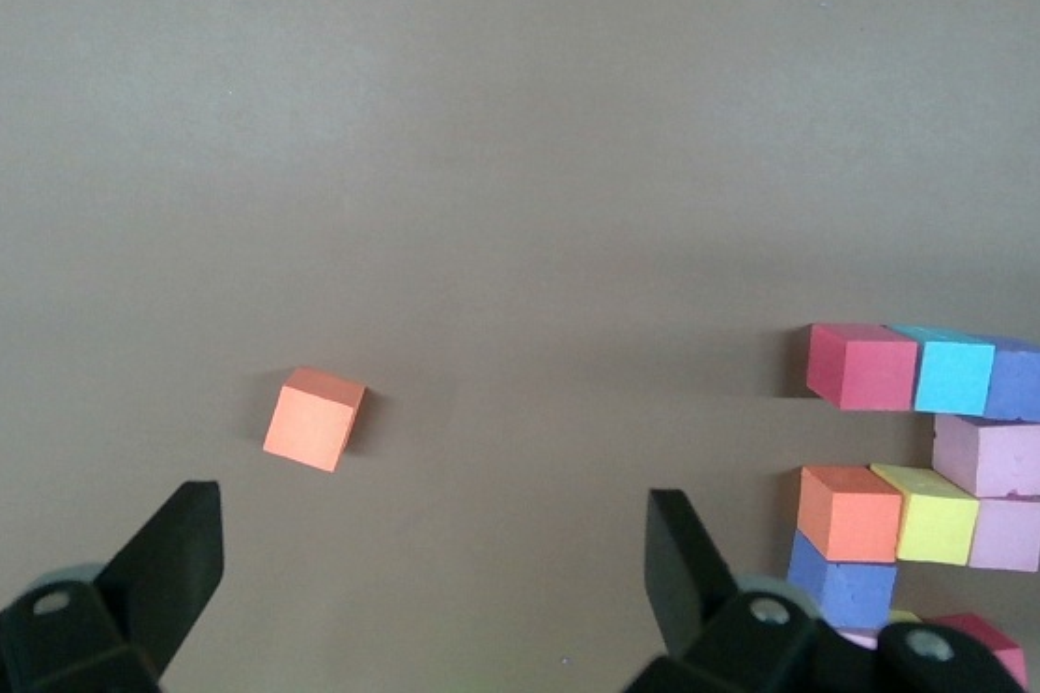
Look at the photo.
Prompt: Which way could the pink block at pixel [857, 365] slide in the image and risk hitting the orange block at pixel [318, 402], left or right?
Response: Left

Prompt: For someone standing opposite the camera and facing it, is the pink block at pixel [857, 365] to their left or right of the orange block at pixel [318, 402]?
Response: Left

